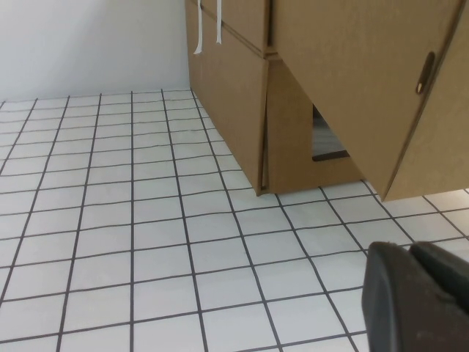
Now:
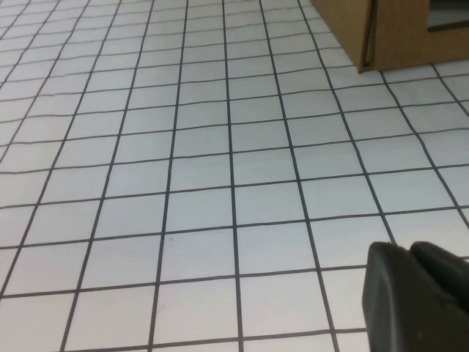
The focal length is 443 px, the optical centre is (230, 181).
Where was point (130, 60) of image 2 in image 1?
[32, 181]
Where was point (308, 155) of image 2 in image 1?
[210, 282]
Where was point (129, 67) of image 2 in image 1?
[30, 189]
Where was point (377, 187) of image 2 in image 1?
[274, 316]
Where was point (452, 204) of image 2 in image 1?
[343, 332]
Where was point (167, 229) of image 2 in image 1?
out of view
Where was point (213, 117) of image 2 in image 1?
[116, 243]
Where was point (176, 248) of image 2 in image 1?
out of view
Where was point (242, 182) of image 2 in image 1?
[142, 317]
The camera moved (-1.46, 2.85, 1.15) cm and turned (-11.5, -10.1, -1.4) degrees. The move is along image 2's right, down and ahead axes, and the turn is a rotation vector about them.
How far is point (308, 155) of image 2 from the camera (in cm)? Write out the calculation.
Match in image 1: (210, 282)
Lens distortion: small
Corrected for the turn = (210, 282) rotated by (11.5, 10.1, 1.4) degrees = (287, 192)
Shift in y = 192 - 155 = 37 px
Pixels from centre = 192 - 181 = 11 px
Depth = (focal length * move down - pixels from centre * move ahead) / shift = (443 * 2.85 - 11 * 1.15) / 37 = (1262.55 - 12.65) / 37 = 1249.9 / 37 = 33.8 cm
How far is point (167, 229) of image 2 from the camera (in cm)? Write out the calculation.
Match in image 1: out of view, so can't triangulate
Depth by eye: about 29.4 cm
